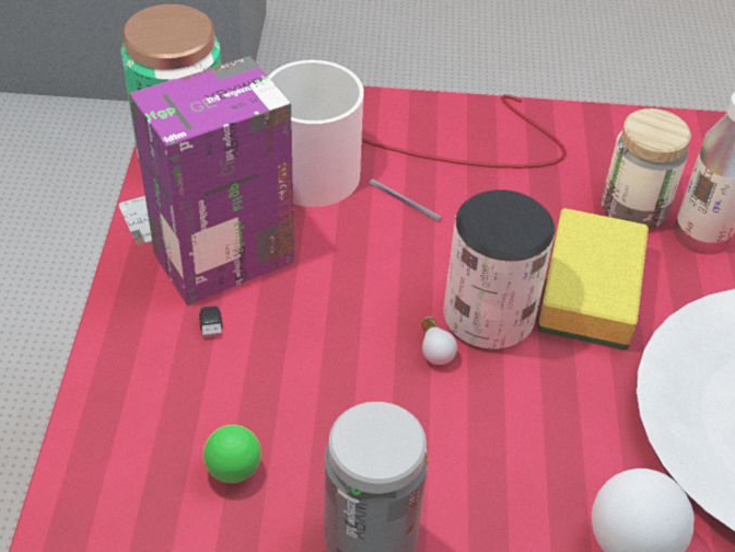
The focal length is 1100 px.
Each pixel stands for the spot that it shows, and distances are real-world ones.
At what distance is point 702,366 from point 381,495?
12.88 inches

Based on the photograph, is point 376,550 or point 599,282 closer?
point 376,550

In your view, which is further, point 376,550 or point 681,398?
point 681,398

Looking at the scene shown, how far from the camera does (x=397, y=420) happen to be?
0.669m

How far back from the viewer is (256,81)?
2.657ft

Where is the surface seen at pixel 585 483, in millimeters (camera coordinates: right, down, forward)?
(157, 149, 783)

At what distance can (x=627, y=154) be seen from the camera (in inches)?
35.86

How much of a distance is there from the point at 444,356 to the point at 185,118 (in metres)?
0.260

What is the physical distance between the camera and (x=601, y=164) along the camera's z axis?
101.7 cm

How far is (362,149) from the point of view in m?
1.019

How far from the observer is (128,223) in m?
0.941

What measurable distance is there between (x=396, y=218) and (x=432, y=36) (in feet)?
4.400

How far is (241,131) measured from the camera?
2.583 ft

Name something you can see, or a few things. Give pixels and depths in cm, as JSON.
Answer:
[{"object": "sponge", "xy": [594, 279], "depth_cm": 87.0}, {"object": "jar", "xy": [646, 168], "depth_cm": 90.3}]

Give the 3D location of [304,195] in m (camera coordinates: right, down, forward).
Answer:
(-0.055, -0.070, 0.956)

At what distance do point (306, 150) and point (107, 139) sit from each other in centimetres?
114.3

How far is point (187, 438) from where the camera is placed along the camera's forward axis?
0.798 meters
